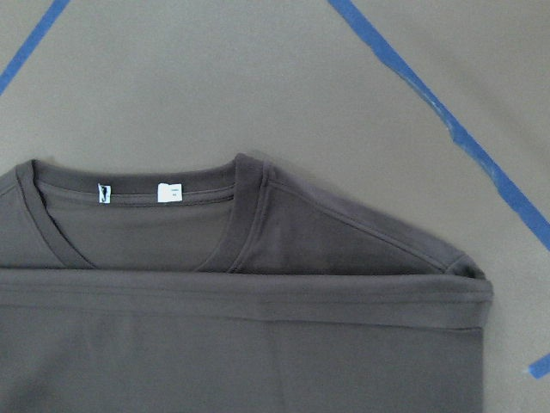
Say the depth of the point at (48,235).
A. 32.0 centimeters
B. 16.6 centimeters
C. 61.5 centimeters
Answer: A. 32.0 centimeters
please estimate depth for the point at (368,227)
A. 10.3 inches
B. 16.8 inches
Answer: A. 10.3 inches
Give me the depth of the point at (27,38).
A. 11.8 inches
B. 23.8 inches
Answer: A. 11.8 inches
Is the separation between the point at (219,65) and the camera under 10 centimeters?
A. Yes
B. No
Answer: B. No
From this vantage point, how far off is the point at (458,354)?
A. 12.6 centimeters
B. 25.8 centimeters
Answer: B. 25.8 centimeters
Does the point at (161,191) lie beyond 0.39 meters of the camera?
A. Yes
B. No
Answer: B. No
